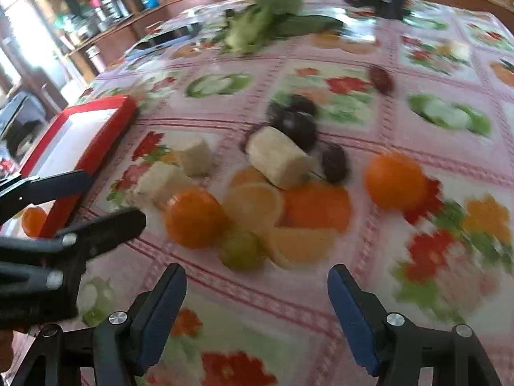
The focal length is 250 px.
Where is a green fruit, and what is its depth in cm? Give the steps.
Location: (241, 247)
Edge pixels: (220, 243), (265, 258)
Span in the image = √((265 - 220)² + (258 - 243)²) = 47 px
Actual span ≈ 2.6 cm
Depth = focal length · actual span / span in the image = 250 · 2.6 / 47 = 13.8 cm
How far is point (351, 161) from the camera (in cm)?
16.4
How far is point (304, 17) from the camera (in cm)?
29.5
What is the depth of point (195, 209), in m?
0.14
